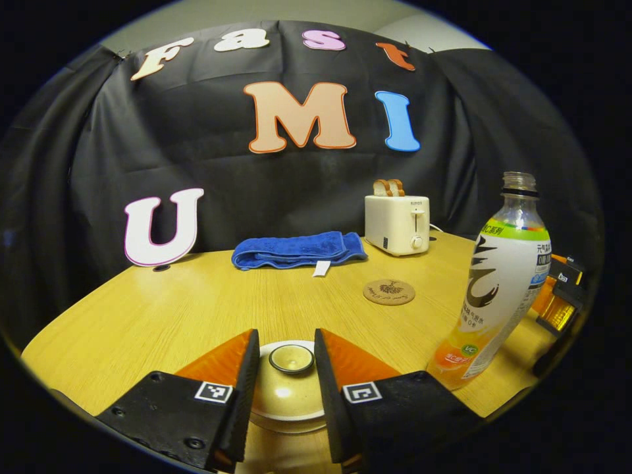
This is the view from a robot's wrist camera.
<question>Calculate the distance from the surface at x=430, y=150 to the surface at x=401, y=273. Give it in inches. Round it.</question>
<answer>roughly 27 in</answer>
<question>Calculate the distance from the surface at x=403, y=326 to the surface at x=431, y=280. Give it in inches. Round it.</question>
<answer>roughly 7 in</answer>
<question>Calculate the distance from the surface at x=341, y=148 to the surface at x=243, y=211. Give it in inches. Round it.</question>
<answer>roughly 17 in</answer>
<question>Checking: how far is the surface at x=431, y=280 from my camera right now? Give it in inches. Round it.</question>
<answer>Depth: 15 in.</answer>
<question>Guess how far the surface at x=430, y=150 is from the lens. Give it in inches. Round it.</question>
<answer>Maybe 29 in.</answer>
<question>Determine whether the surface at x=401, y=273 is located at a distance greater than 20 in from the camera. Answer yes or no.</question>
<answer>No</answer>
<question>Let me know the depth of the surface at x=243, y=211. Give it in inches. Round it.</question>
<answer>Looks like 28 in.</answer>
